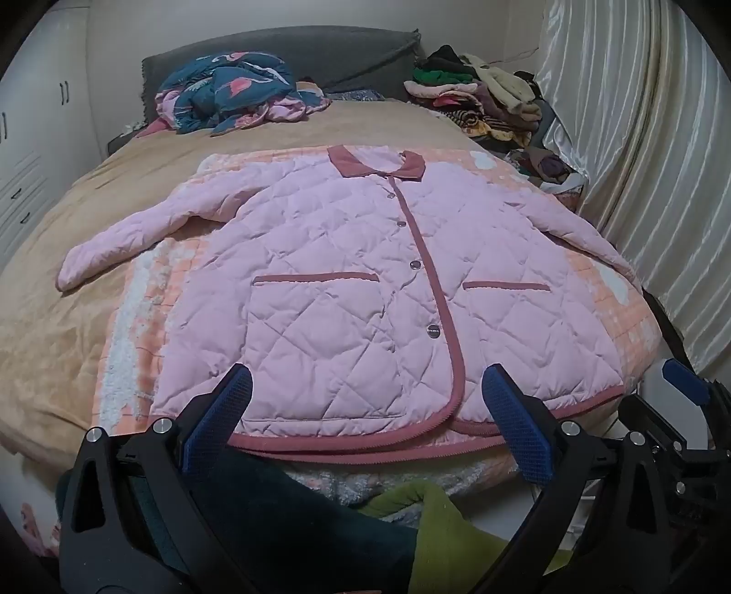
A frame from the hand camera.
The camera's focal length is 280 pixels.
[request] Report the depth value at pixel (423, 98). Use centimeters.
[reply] 158 cm
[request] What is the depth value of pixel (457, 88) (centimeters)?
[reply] 139 cm
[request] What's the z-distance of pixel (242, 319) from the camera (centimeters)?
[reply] 27 cm
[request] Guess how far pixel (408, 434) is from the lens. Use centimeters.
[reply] 22 cm
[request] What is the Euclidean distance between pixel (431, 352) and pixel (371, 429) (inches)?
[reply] 4 in
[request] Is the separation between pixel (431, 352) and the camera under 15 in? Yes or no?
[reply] yes
